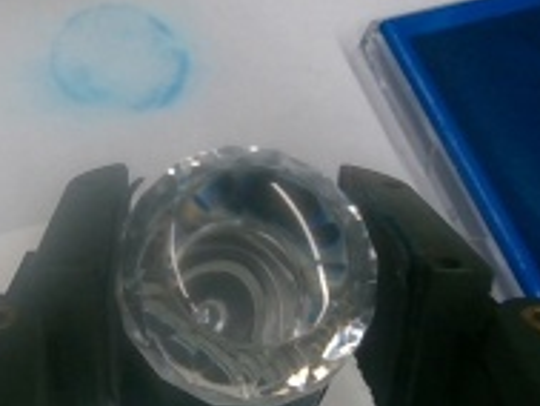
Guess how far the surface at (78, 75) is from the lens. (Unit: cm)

21.0 cm

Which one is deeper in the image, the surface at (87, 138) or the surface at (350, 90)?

The surface at (350, 90)

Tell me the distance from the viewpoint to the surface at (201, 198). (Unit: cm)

9.1 cm

